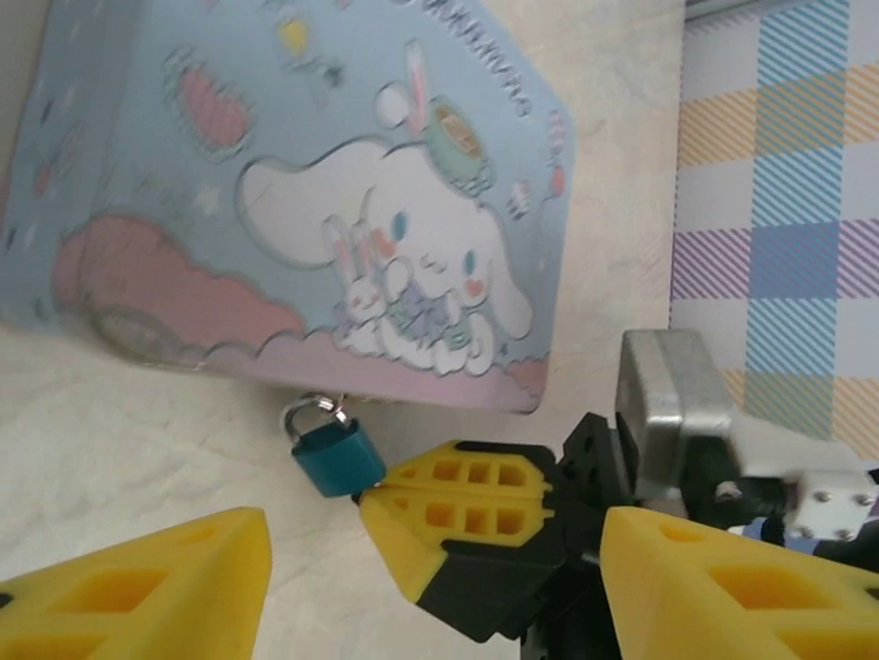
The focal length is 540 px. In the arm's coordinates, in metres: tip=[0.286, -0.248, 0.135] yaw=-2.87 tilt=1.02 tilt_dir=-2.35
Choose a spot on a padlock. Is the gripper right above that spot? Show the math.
Padlock: pixel (337, 454)
Where the gripper would land: (117, 448)
Error right in the picture ≈ 0.049 m
Error up in the picture ≈ -0.005 m
Picture right, in the arm's axes = (cos(yaw), sin(yaw)) = (cos(-2.87), sin(-2.87)) = (-0.963, -0.268)
Picture up, in the arm's axes = (-sin(yaw), cos(yaw)) = (0.268, -0.963)
Move = error right × picture right + error up × picture up = 0.049 × (-0.963, -0.268) + (-0.005) × (0.268, -0.963) = (-0.049, -0.008) m
New position = tip + move = (0.286, -0.248) + (-0.049, -0.008) = (0.237, -0.256) m
Distance to move = √((-0.049)² + (-0.008)²) = 0.050 m
Lined up (within 0.02 m)? 0.050 ≥ 0.02, so no
